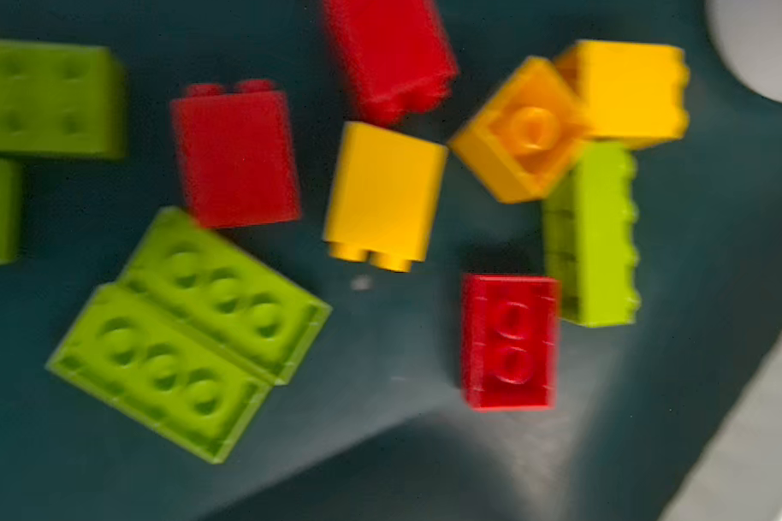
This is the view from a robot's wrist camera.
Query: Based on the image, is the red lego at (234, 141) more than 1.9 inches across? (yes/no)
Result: No
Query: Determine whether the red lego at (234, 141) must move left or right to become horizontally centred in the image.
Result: Right
